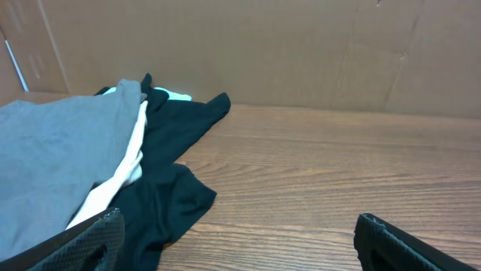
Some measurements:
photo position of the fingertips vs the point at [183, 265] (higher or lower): higher
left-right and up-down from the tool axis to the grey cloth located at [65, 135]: 24.1 cm left and 7.4 cm down
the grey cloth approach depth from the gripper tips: 22.7 cm
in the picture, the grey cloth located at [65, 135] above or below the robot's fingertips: above
